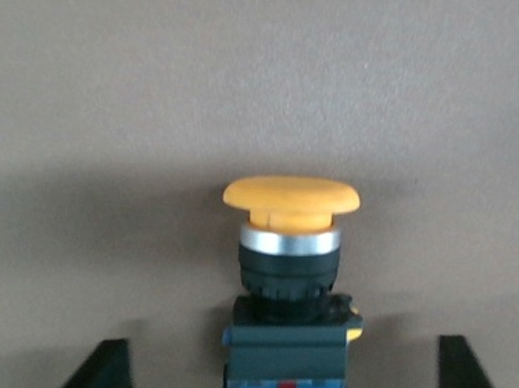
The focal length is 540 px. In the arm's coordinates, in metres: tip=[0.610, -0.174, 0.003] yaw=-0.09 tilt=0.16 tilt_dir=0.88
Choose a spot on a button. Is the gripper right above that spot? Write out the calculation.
Button: pixel (287, 304)
Spot straight below the gripper: (283, 348)
Offset right in the picture ≈ 0.001 m
Offset up in the picture ≈ 0.017 m
Picture right, in the arm's axes = (cos(yaw), sin(yaw)) = (cos(-0.09), sin(-0.09)) = (0.996, -0.090)
Picture up, in the arm's axes = (-sin(yaw), cos(yaw)) = (0.090, 0.996)
Move = offset right × picture right + offset up × picture up = 0.001 × (0.996, -0.090) + 0.017 × (0.090, 0.996) = (0.003, 0.017) m
Target = tip + move = (0.610, -0.174) + (0.003, 0.017) = (0.613, -0.157) m
Length of the move = √(0.003² + 0.017²) = 0.017 m
Lined up (within 0.02 m)? 0.017 < 0.02, so yes
